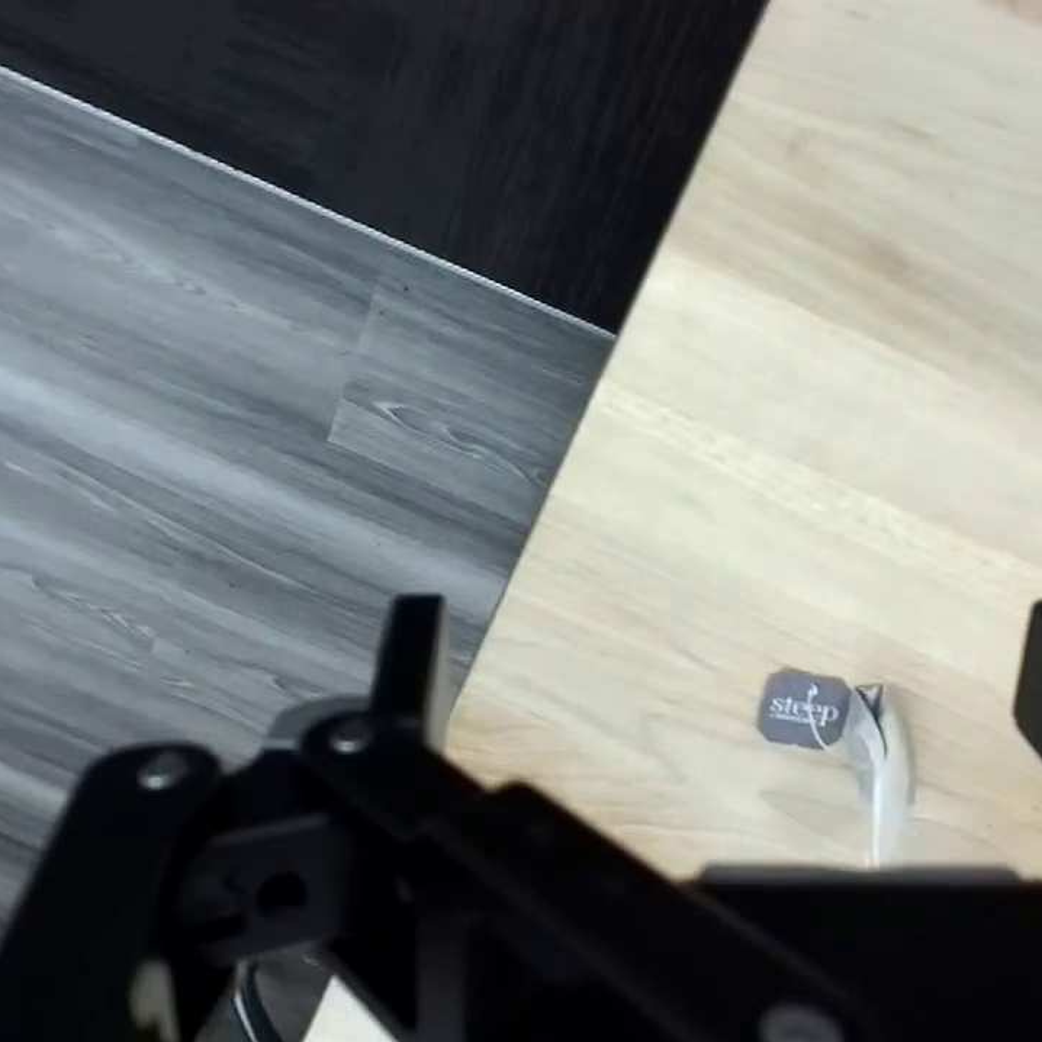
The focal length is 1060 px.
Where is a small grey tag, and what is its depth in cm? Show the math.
Pixel: (804, 698)
Edges: (760, 701), (844, 718)
Size in the image = √((844 − 760)² + (718 − 701)²) = 86 px
Physical size ≈ 2.8 cm
Distance from the camera = focal length × physical size / size in the image = 1060 × 2.8 / 86 = 34.5 cm
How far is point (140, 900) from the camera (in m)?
0.089
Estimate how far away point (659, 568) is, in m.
0.340
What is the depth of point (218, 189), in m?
1.180
